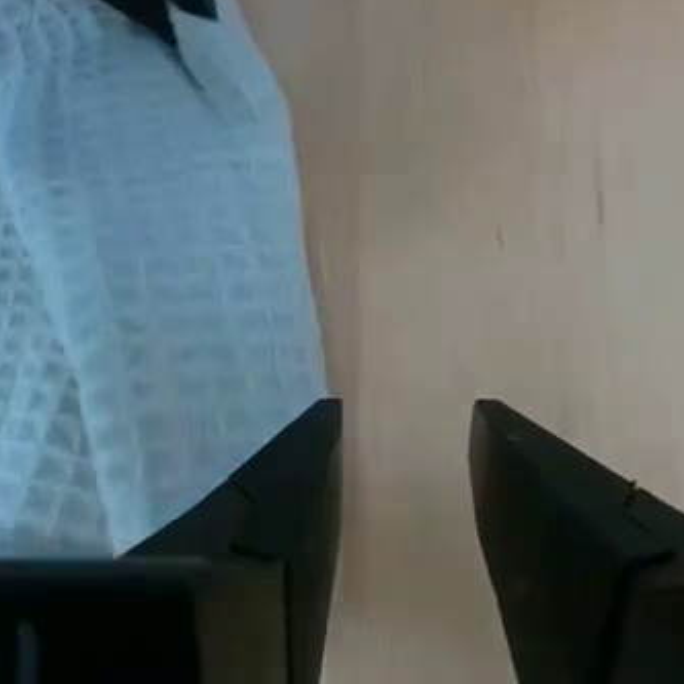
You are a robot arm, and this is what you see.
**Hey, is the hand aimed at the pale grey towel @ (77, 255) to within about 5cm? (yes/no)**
no

